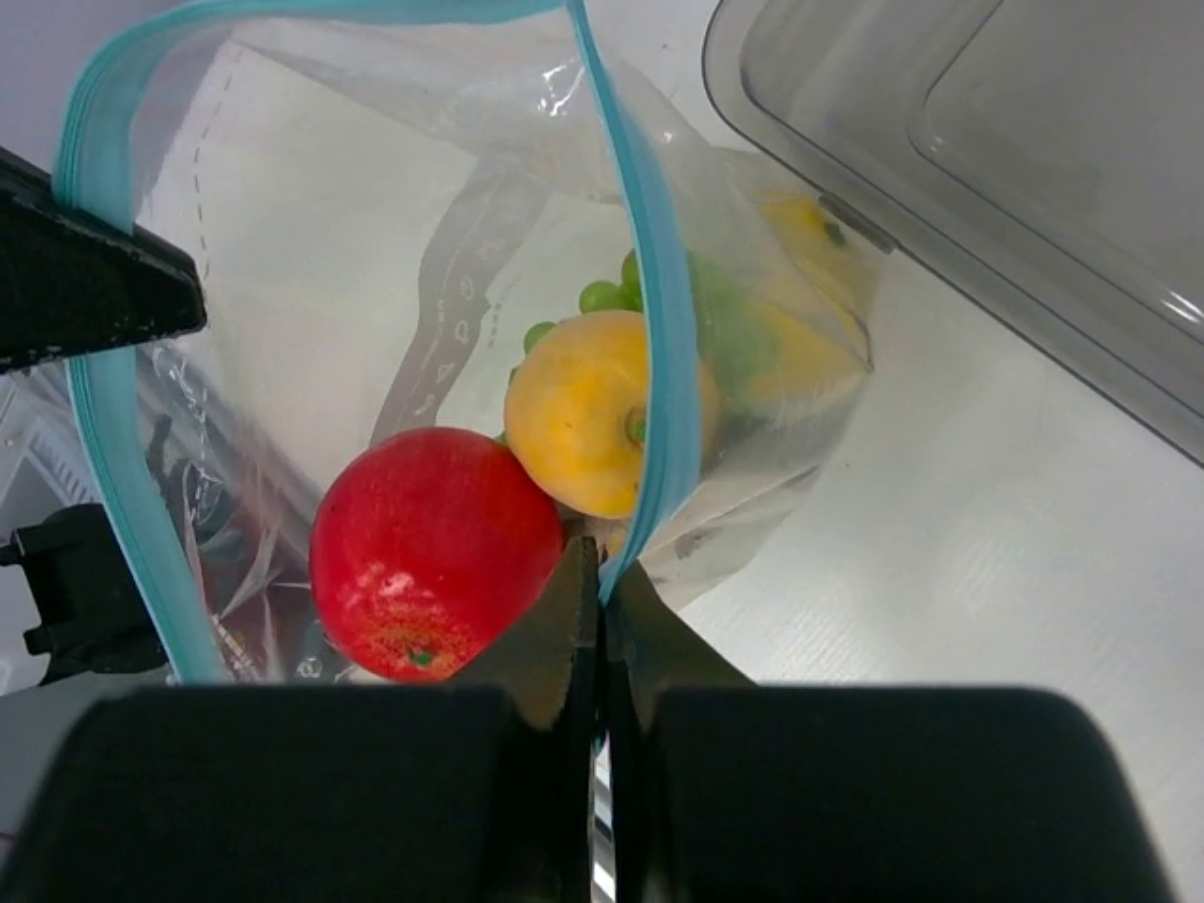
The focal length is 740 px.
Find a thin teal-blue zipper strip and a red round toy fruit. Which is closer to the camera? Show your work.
Thin teal-blue zipper strip: at (95, 183), depth ≈ 13.9 cm
Red round toy fruit: at (437, 540), depth ≈ 20.3 cm
Compare the depths: 13.9 < 20.3
Closer to the camera: thin teal-blue zipper strip
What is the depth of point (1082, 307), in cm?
32.5
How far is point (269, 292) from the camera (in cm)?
49.6
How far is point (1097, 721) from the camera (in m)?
0.323
